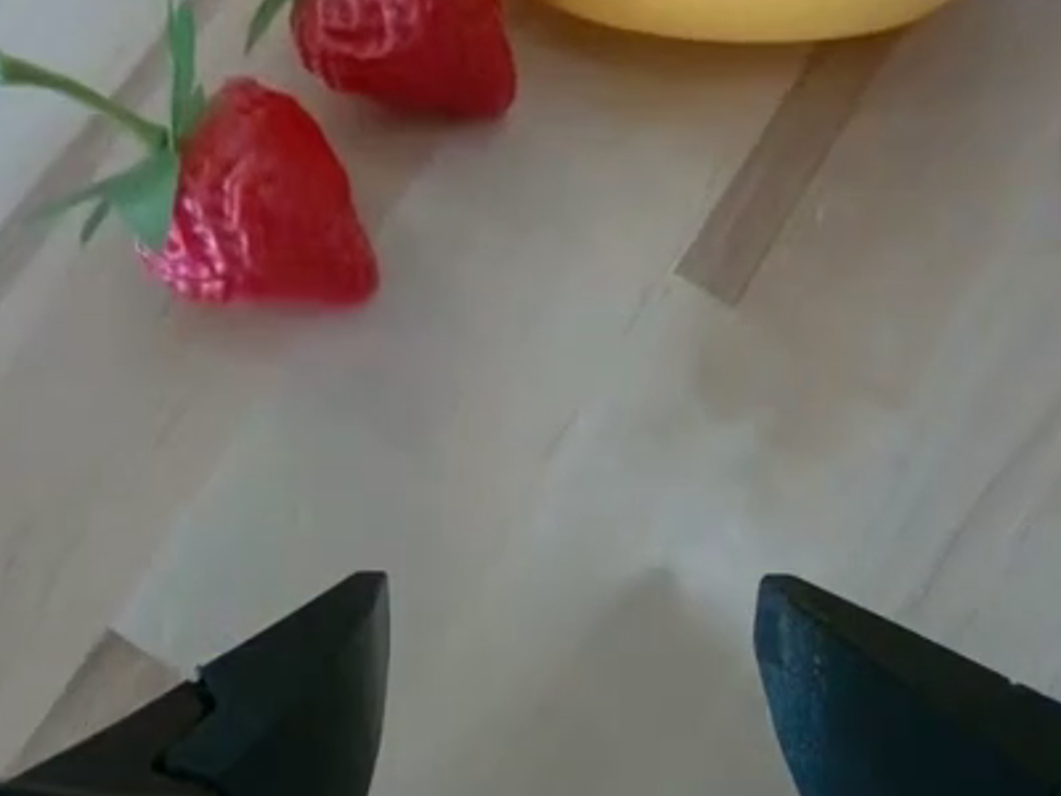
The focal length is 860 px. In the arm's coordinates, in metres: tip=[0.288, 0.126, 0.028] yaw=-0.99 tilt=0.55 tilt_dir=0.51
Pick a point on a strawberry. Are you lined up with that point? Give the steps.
Strawberry: at (234, 202)
Spot straight below the gripper: (557, 613)
Gap right in the image ≈ -0.043 m
Gap up in the image ≈ 0.052 m
Image right, in the arm's axes = (cos(yaw), sin(yaw)) = (cos(-0.99), sin(-0.99)) = (0.549, -0.836)
Image up, in the arm's axes = (-sin(yaw), cos(yaw)) = (0.836, 0.549)
Move = gap right · image right + gap up · image up = -0.043 · (0.549, -0.836) + 0.052 · (0.836, 0.549) = (0.020, 0.064) m
New position = tip + move = (0.288, 0.126) + (0.020, 0.064) = (0.308, 0.190) m
Distance to move = √(0.020² + 0.064²) = 0.067 m
Lined up (within 0.02 m)? 0.067 ≥ 0.02, so no
